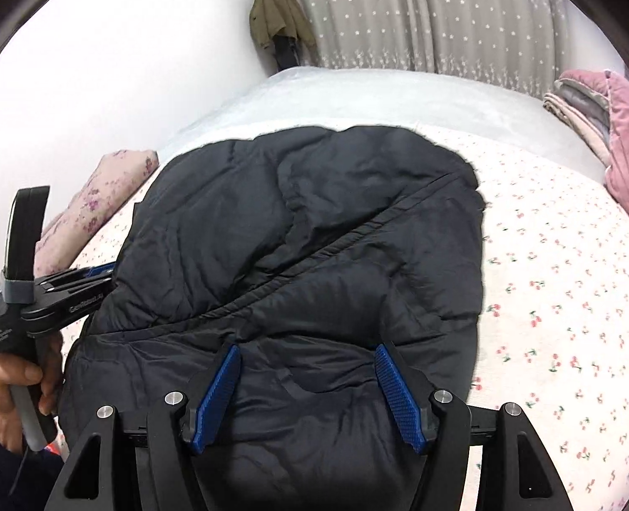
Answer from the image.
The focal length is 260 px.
Query: For my depth test, please say which of the spot at pixel (396, 456) and the spot at pixel (329, 408) is the farther object. Reply in plain English.
Result: Of the spot at pixel (396, 456) and the spot at pixel (329, 408), the more remote from the camera is the spot at pixel (329, 408).
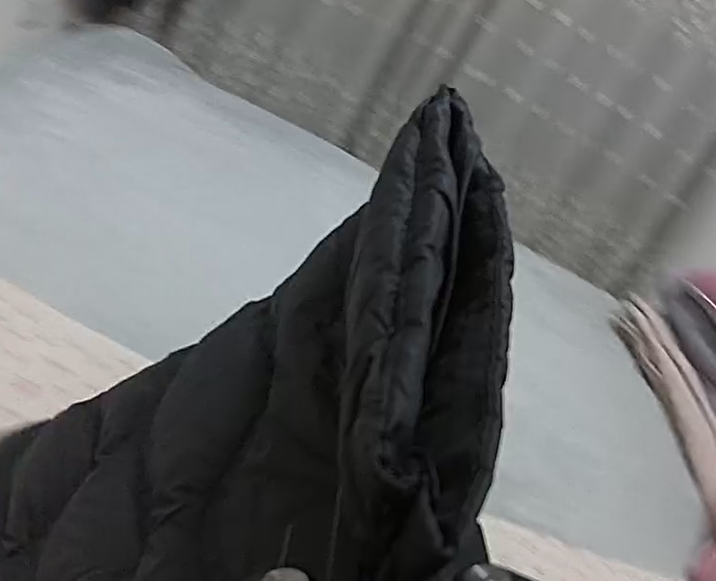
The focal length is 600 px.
Query: For my depth test, please say which of the spot at pixel (488, 21) and the spot at pixel (387, 299) is the farther object. Reply in plain English.
Result: Of the spot at pixel (488, 21) and the spot at pixel (387, 299), the more remote from the camera is the spot at pixel (488, 21).
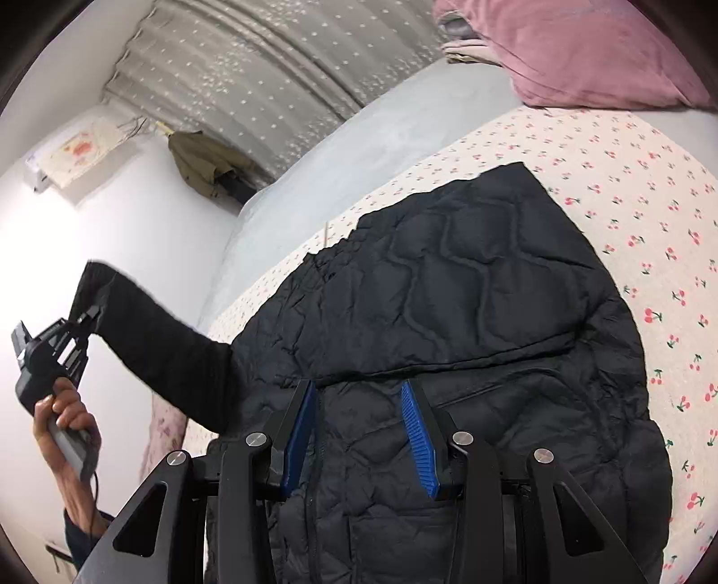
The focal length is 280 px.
Query: For my depth test, please say which of the spot at pixel (402, 234) and the spot at pixel (179, 148) is the farther object. Reply in plain English.
Result: Of the spot at pixel (402, 234) and the spot at pixel (179, 148), the more remote from the camera is the spot at pixel (179, 148).
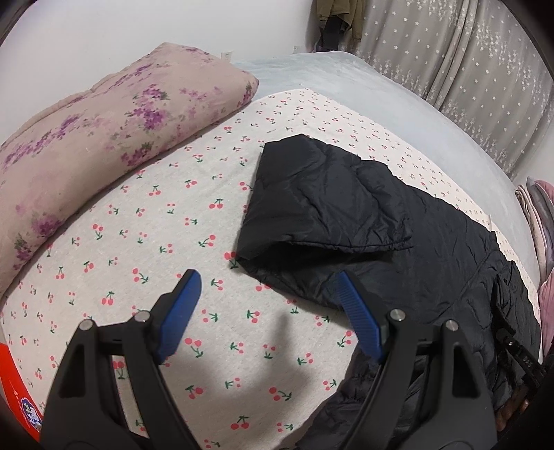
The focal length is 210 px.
Query: For my depth test, please say which of the spot at pixel (380, 285) and the spot at pixel (412, 87) is the farther object. Reply in plain English.
Result: Of the spot at pixel (380, 285) and the spot at pixel (412, 87), the more remote from the camera is the spot at pixel (412, 87).
